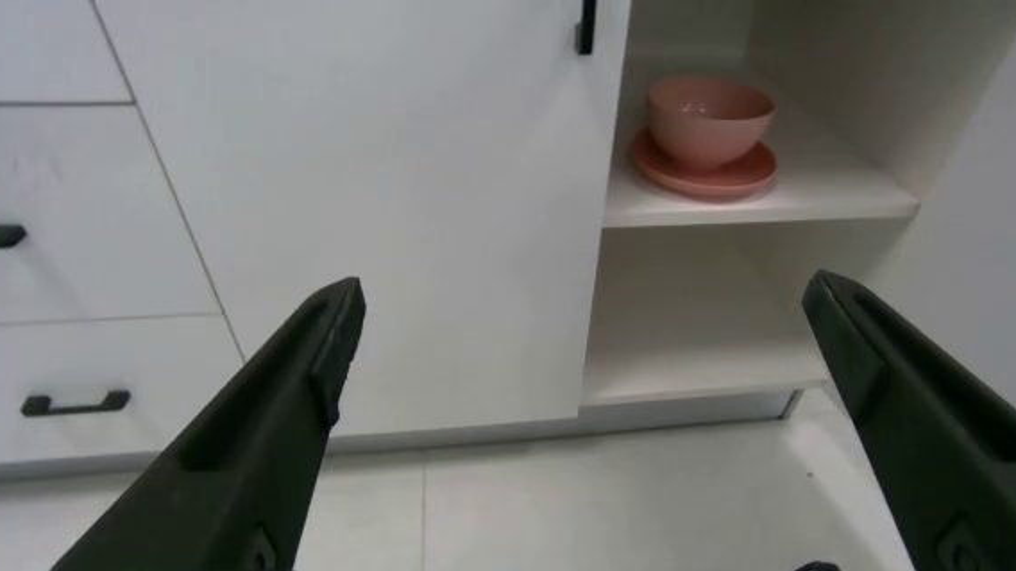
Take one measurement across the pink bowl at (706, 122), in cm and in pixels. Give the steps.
True size ≈ 12.6 cm
Edge pixels: (650, 122), (770, 122)
Size in pixels = 770 - 650 = 120 px
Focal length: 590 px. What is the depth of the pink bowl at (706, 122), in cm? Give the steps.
Depth = focal length × true size / size in pixels = 590 × 12.6 / 120 = 62.0 cm
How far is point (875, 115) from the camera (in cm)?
71.1
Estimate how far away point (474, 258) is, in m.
0.581
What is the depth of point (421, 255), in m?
0.573
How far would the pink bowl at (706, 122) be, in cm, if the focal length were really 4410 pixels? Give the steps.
Depth = focal length × true size / size in pixels = 4410 × 12.6 / 120 = 463.1 cm
